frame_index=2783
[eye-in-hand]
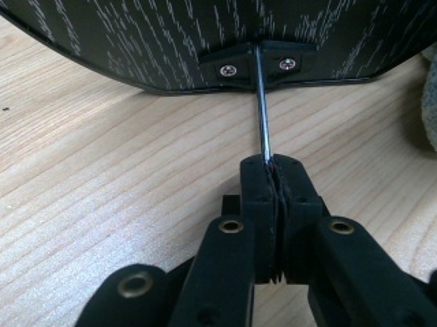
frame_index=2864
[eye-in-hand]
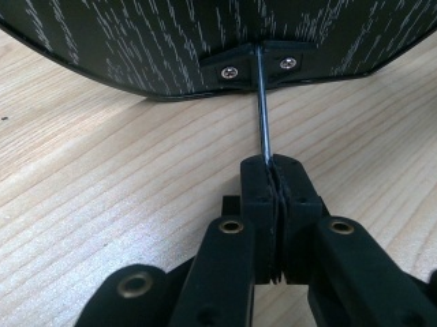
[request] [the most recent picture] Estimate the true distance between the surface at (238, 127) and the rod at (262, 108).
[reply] 2.4 cm
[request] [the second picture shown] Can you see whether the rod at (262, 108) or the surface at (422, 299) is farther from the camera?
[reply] The rod at (262, 108)
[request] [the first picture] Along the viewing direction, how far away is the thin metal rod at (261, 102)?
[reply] 10.9 cm
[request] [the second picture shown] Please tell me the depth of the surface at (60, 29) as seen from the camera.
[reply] 8.0 cm
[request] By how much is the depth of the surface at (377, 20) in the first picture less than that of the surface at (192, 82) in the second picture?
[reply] 2.8 cm
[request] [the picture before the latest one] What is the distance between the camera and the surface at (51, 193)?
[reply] 12.2 cm
